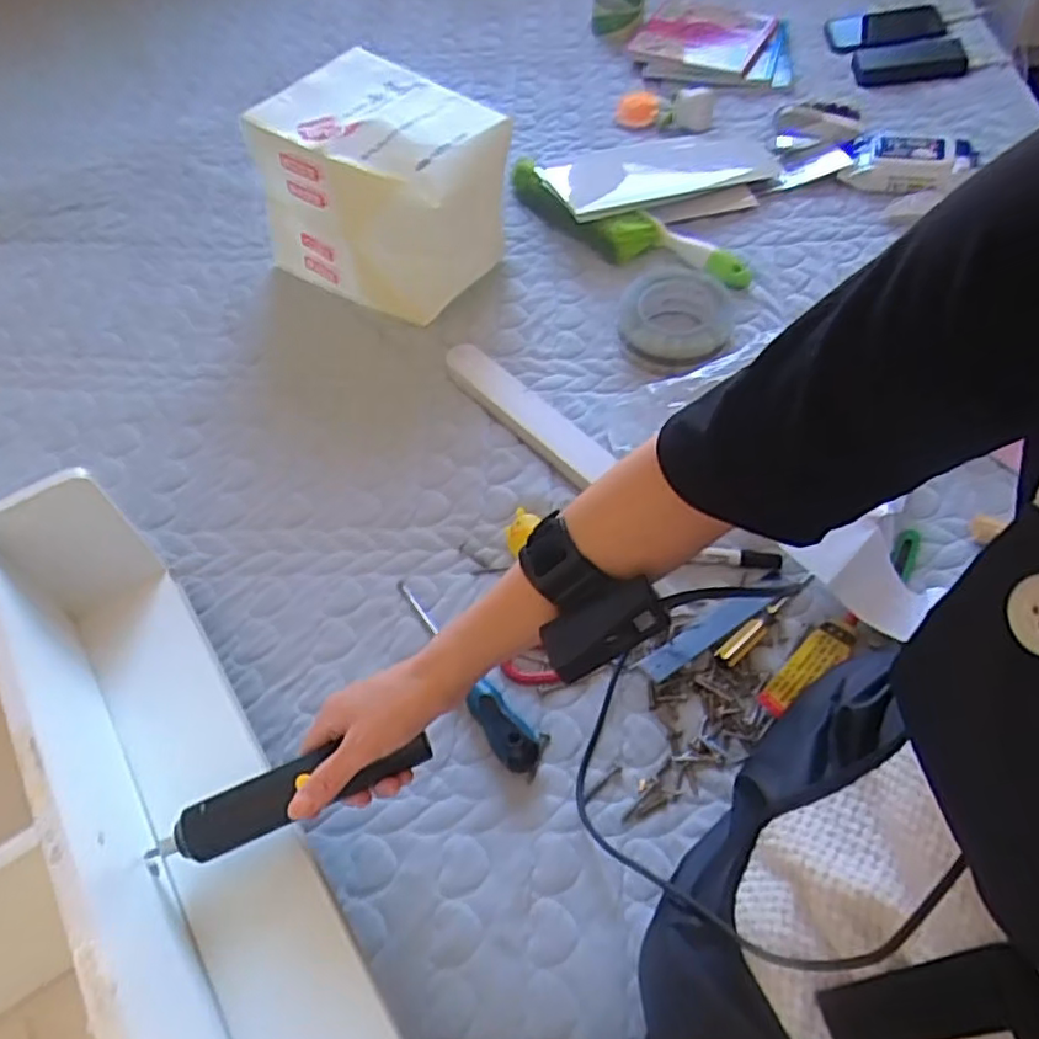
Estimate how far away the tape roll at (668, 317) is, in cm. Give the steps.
Edges: (617, 316), (733, 316)
Real size across the view ≈ 12.5 cm
Apparent size = 733 − 617 = 116 px
Focal length ≈ 780 px
Distance from the camera = focal length × real size / apparent size = 780 × 12.5 / 116 = 84.1 cm
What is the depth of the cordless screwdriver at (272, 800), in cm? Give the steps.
Edges: (145, 859), (424, 732)
Real size across the view ≈ 19.2 cm
Apparent size = √((424 − 145)² + (859 − 732)²) = 307 px
Distance from the camera = focal length × real size / apparent size = 780 × 19.2 / 307 = 48.8 cm
